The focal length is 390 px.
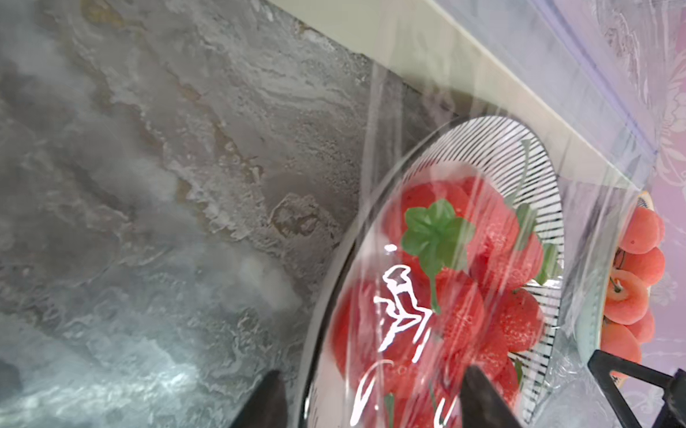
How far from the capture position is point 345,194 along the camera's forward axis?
6.64 inches

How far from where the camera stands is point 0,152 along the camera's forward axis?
99mm

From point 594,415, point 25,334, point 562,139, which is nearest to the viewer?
point 25,334

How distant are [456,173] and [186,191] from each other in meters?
0.107

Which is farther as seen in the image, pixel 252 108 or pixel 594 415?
pixel 594 415

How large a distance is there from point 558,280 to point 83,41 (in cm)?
26.5

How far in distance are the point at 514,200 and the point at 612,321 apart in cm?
30.8

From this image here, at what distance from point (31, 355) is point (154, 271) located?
3.2 cm

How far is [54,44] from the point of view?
0.326ft

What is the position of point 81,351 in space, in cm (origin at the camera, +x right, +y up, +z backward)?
(-7.2, -3.5, -11.9)

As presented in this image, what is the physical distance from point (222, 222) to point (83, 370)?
0.052 meters

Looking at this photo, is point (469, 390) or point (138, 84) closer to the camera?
point (469, 390)

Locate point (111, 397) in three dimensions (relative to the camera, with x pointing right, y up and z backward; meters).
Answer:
(-0.067, -0.050, -0.127)

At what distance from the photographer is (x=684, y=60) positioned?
0.599m

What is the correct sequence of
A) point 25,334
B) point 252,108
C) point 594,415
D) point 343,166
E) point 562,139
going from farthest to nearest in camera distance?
point 594,415 → point 562,139 → point 343,166 → point 252,108 → point 25,334

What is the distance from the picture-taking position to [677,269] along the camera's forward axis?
23.68 inches

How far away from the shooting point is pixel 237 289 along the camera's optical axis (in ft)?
0.477

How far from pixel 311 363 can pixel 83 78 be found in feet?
0.317

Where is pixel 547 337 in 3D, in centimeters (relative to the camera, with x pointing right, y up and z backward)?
(13.3, -7.3, -25.0)

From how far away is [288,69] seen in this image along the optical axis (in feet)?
0.459

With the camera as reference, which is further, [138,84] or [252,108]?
[252,108]

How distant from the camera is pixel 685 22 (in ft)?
1.962

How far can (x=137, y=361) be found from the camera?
0.425 ft
